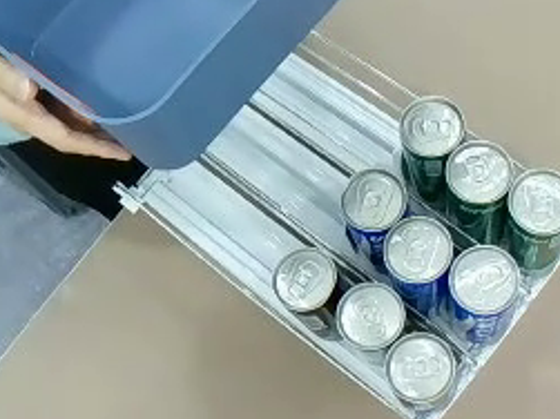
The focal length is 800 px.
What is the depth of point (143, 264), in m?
0.79
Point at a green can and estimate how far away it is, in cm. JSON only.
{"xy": [543, 195], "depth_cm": 56.5}
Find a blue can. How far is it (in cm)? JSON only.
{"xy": [418, 244], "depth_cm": 57.9}
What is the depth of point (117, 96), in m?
0.59
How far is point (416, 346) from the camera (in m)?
0.57
